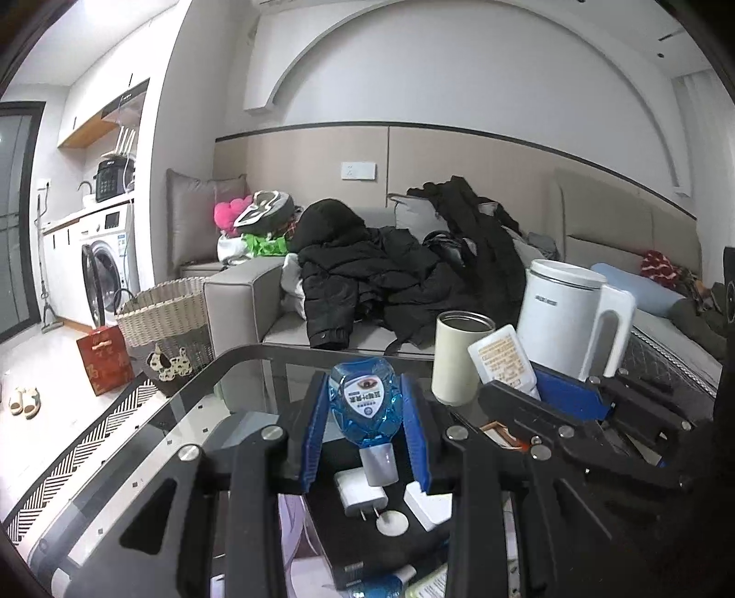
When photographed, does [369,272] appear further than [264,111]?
No

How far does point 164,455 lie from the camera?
10.16 inches

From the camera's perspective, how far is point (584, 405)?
102 millimetres

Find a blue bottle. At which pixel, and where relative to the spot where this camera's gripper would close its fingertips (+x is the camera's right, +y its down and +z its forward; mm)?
[366, 405], offset (1, 5, -21)

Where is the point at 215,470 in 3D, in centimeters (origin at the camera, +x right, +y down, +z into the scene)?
(-4.3, 4.7, 6.3)

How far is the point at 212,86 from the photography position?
1.101m

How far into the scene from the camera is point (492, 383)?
11.3 cm

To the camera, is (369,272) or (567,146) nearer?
(369,272)

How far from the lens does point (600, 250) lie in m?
1.106

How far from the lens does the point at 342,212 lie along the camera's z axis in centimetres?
108.1

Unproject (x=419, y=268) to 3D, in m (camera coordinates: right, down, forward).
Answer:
(0.177, -0.122, 0.912)

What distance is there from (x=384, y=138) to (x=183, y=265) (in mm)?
1200

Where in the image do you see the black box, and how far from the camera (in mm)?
(362,547), 182 mm

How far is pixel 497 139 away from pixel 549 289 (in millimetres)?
1309

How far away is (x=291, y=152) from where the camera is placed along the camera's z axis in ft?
4.400

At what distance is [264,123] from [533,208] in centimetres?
158.6

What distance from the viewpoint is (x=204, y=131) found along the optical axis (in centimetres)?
119.5

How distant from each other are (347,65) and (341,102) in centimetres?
27.6

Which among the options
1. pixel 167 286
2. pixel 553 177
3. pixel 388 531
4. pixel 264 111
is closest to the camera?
pixel 388 531
